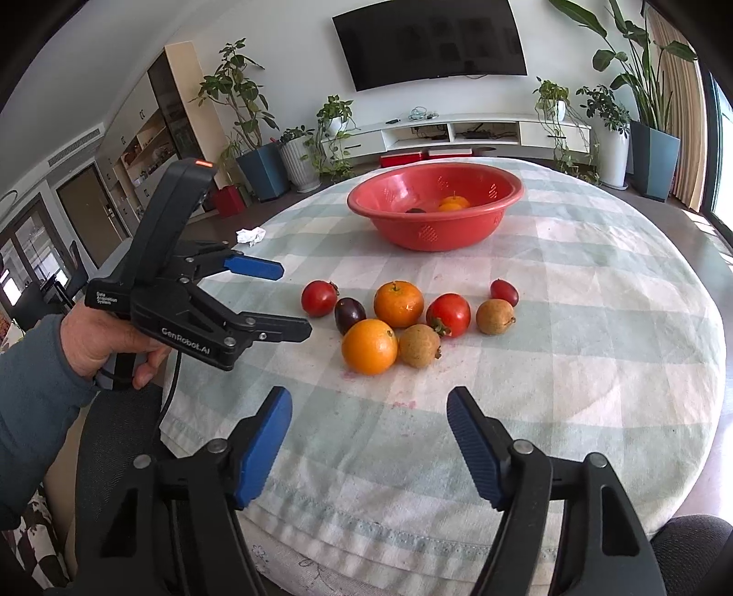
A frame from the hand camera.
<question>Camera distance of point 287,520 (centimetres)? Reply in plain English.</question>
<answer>From the viewpoint of this photo, point 287,520 is 12.2 centimetres away.</answer>
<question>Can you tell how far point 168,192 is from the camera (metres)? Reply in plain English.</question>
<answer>From where the picture was taken, point 168,192 is about 0.114 metres away.</answer>
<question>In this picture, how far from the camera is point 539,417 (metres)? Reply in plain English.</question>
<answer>Point 539,417 lies at roughly 0.135 metres from the camera.</answer>
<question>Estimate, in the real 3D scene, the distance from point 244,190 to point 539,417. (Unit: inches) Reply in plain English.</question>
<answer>The straight-line distance between point 244,190 and point 539,417 is 121.6 inches.</answer>
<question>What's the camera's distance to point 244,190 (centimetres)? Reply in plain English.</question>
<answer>Relative to the camera, point 244,190 sits at a depth of 251.7 centimetres.</answer>
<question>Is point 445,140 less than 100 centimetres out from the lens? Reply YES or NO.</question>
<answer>NO</answer>
